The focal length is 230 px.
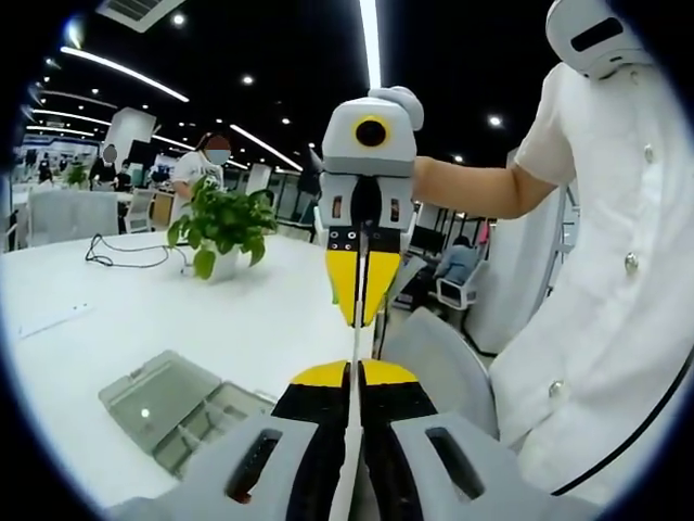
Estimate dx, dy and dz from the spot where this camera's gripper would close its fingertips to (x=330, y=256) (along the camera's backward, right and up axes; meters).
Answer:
(-0.032, -0.017, 0.061)

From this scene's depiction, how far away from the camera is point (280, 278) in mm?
837

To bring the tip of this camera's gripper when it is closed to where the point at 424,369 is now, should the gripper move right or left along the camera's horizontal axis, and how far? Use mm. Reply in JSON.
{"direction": "right", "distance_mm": 112}

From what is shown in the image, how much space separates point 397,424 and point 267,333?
46.3cm

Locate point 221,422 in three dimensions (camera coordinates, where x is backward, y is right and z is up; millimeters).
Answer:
(-203, -167, -209)

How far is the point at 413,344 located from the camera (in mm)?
392

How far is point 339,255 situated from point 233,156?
5.928 m

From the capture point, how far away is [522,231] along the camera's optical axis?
1841mm

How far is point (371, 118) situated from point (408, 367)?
1.189 ft

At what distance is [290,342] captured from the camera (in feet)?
1.493

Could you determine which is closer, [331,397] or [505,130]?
[331,397]

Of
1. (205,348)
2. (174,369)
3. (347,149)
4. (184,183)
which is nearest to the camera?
(347,149)

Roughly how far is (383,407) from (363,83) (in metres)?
3.499

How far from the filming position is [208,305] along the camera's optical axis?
1.558 feet

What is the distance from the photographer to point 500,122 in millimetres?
2139

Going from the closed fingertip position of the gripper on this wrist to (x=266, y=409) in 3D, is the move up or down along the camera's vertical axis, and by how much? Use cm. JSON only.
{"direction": "down", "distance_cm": 12.8}

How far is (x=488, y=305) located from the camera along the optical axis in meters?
2.114

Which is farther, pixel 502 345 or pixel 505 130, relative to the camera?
pixel 505 130

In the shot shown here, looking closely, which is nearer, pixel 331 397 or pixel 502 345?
pixel 331 397

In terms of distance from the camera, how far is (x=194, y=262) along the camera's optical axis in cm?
54.0

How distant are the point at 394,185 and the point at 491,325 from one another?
7.830 feet

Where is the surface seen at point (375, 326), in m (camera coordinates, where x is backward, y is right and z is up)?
(-0.667, 0.072, -0.199)

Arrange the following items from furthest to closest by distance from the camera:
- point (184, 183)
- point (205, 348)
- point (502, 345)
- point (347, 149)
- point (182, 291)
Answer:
1. point (502, 345)
2. point (184, 183)
3. point (182, 291)
4. point (205, 348)
5. point (347, 149)

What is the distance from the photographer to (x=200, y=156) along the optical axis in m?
1.193

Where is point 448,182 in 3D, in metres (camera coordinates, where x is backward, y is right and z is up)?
(-0.288, 0.135, 0.108)

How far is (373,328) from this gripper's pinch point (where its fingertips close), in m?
0.545

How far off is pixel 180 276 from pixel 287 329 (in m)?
0.398
